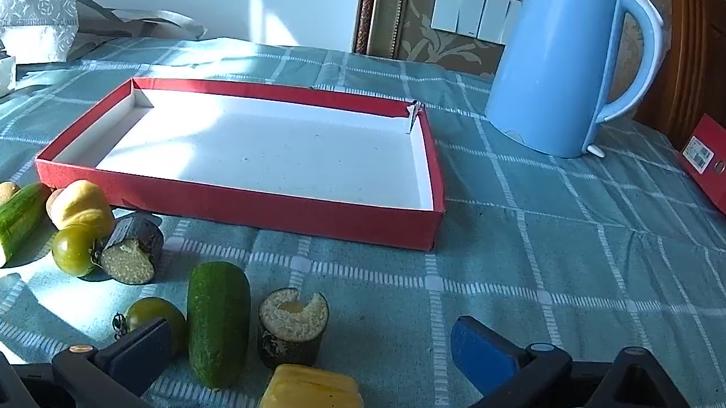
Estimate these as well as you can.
Is the whole cucumber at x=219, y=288 narrow enough to grasp if the fingers open to 0.058 metres?
Yes.
To reach the yellow fruit at x=81, y=202, which way would the whole cucumber need to slide across the image, right or left?
Left.
in the photo, does the whole cucumber have to go down or up to get to the yellow fruit at x=81, y=202?
Up.
